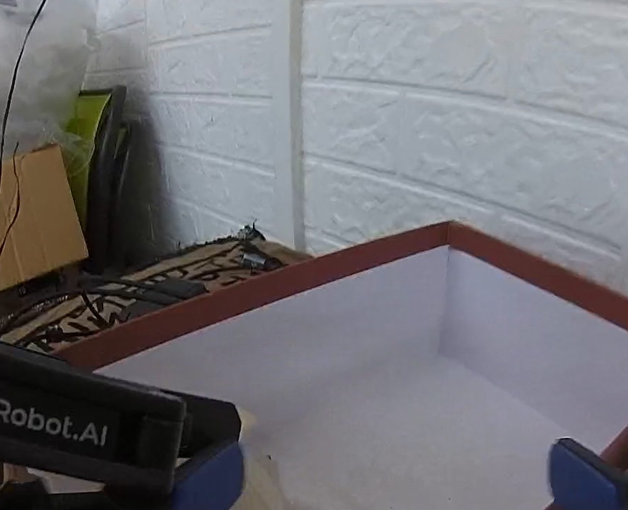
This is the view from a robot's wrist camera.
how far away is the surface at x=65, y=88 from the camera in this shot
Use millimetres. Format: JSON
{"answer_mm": 713}
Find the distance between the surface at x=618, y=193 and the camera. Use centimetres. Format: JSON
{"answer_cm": 28.3}
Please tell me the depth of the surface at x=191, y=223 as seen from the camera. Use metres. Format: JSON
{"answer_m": 0.743}
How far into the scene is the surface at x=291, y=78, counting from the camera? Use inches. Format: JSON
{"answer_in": 19.0}
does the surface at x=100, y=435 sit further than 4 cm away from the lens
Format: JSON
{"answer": true}
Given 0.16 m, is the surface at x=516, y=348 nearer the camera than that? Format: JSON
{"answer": false}
